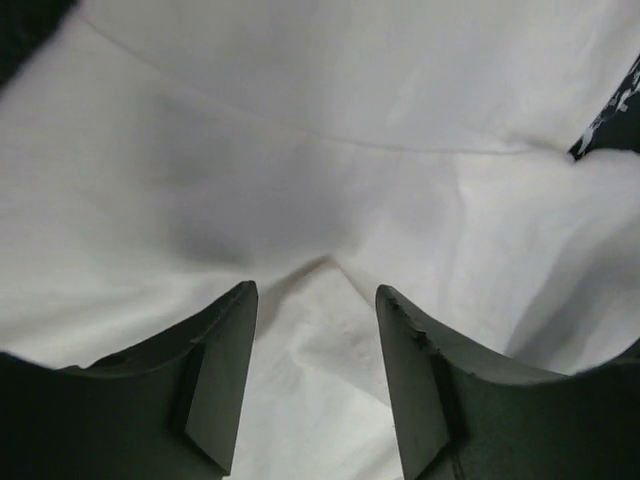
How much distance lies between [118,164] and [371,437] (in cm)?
22.0

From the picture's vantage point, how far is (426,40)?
0.500ft

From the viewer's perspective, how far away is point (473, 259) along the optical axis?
21.0 cm

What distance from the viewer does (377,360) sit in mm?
221

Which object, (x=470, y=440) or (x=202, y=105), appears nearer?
(x=470, y=440)

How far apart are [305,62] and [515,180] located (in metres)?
0.123

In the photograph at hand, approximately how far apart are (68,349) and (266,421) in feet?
0.354

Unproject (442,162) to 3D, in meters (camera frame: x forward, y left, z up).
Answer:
(0.178, -0.055, 0.037)

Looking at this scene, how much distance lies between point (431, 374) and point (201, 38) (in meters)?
0.124

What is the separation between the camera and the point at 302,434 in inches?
9.05

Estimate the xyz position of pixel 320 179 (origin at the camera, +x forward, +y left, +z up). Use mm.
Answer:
(163, 0, 27)

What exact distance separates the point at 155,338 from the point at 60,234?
3.14 inches

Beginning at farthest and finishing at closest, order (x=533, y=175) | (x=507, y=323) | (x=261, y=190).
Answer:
(x=507, y=323) > (x=533, y=175) > (x=261, y=190)

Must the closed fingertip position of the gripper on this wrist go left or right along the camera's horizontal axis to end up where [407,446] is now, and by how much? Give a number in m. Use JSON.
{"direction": "right", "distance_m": 0.025}

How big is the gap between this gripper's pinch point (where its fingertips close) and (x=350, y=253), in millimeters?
41

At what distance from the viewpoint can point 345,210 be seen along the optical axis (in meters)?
0.173

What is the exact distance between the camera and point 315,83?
14.6cm

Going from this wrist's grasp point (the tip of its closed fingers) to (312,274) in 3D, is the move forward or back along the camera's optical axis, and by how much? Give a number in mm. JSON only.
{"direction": "forward", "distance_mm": 33}

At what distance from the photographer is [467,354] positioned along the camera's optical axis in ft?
0.264

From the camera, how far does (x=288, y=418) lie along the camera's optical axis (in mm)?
220

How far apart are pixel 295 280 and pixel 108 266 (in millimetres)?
77

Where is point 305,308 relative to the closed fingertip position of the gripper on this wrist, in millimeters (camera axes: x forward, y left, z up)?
(40, 6, -12)

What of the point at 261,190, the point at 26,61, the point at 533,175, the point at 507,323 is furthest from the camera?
the point at 507,323

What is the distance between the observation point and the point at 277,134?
150mm

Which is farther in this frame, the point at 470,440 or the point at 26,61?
the point at 26,61

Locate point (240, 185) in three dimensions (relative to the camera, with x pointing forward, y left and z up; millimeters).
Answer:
(154, 32, 23)

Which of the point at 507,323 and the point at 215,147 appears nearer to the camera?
the point at 215,147
